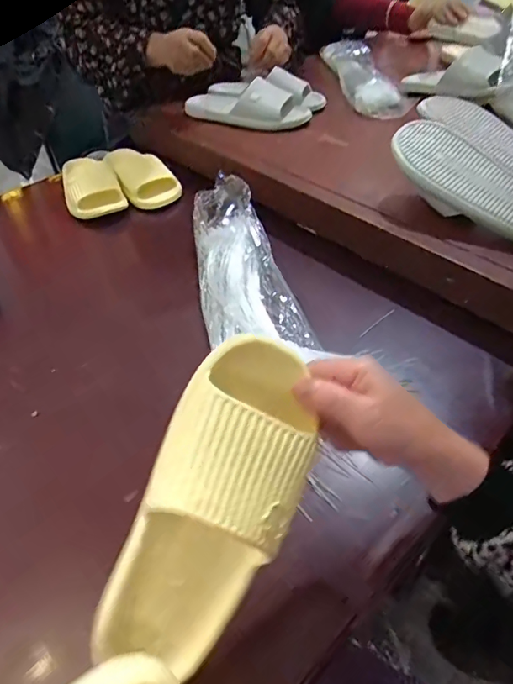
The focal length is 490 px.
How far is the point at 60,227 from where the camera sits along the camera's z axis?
930 millimetres

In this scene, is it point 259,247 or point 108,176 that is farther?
point 108,176

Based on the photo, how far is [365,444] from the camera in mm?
356

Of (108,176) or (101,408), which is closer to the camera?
(101,408)

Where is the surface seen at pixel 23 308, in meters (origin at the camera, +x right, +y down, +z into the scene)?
(-0.355, -0.051, 0.741)

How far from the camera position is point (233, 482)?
308 mm

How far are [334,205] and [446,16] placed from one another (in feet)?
1.948

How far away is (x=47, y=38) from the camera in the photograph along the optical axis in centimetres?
144.1

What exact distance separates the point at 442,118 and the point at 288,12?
2.140 ft

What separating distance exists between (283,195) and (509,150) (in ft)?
1.168

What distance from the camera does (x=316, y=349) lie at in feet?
2.074

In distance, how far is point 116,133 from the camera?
3.966 feet

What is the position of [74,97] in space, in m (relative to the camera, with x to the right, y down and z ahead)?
(-0.579, -0.778, 1.545)

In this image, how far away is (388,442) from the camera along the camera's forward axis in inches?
13.60

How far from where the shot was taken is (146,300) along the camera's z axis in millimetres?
735

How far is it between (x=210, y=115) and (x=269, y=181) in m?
0.299

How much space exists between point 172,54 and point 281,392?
0.881m

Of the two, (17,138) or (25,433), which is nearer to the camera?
(25,433)

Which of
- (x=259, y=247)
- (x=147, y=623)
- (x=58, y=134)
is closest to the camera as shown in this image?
(x=147, y=623)

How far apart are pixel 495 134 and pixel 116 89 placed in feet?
2.669

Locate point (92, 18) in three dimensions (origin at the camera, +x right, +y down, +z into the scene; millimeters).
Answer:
(-350, -692, 1039)

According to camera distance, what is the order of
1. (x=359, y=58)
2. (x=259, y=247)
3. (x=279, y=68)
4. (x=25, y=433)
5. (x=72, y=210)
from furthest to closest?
(x=359, y=58), (x=279, y=68), (x=72, y=210), (x=259, y=247), (x=25, y=433)

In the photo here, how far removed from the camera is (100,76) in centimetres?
109.0
